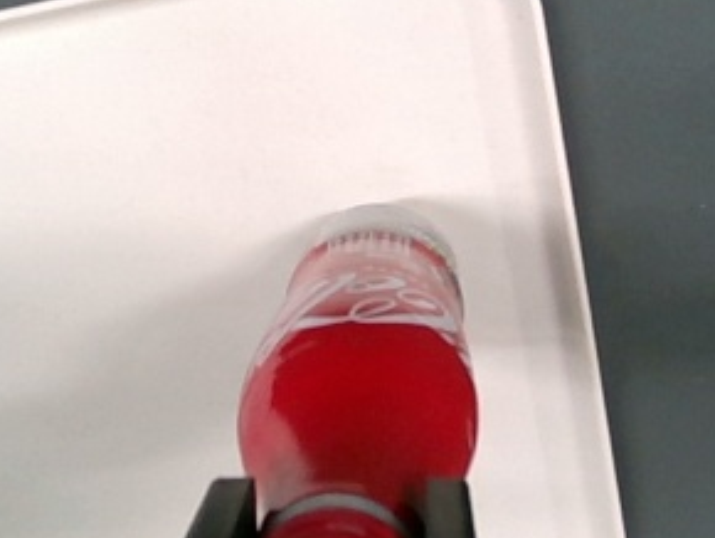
Tell me the distance from the viewpoint to the spot at (208, 188). I need it in cm. Leave out the unit.
=> 32.4
Tell me the distance from the viewpoint to the spot at (89, 536). I need it in cm. Leave out the unit.
=> 36.9
Tell me the distance from the viewpoint to the spot at (265, 519). I need it in cm. Leave out the unit.
=> 15.8
